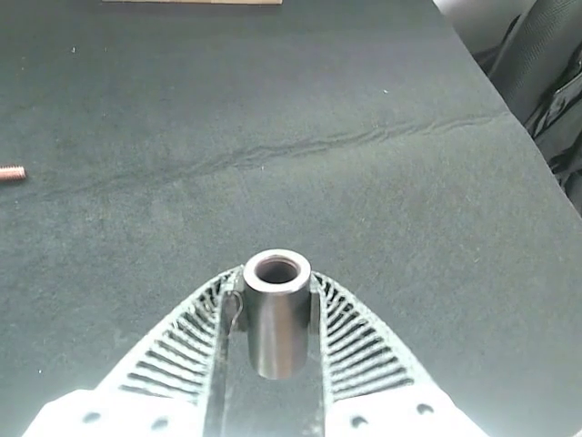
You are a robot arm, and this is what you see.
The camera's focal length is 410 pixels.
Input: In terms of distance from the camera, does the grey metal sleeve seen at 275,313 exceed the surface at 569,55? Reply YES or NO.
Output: NO.
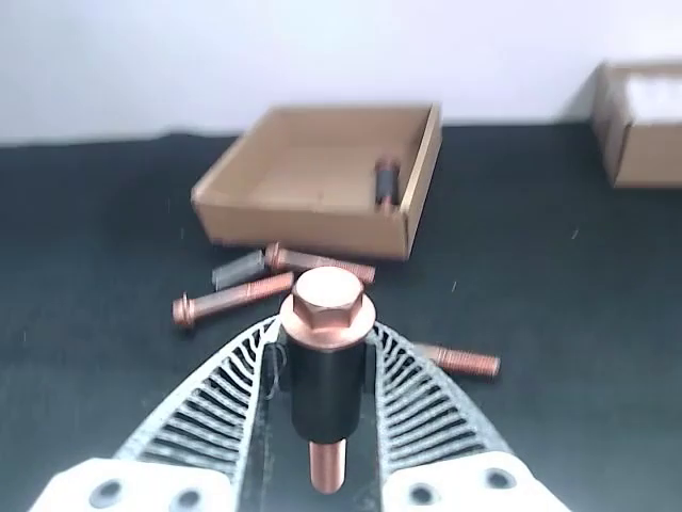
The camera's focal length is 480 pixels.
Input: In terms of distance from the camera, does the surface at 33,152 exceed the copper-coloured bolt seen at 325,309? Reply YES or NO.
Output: YES.
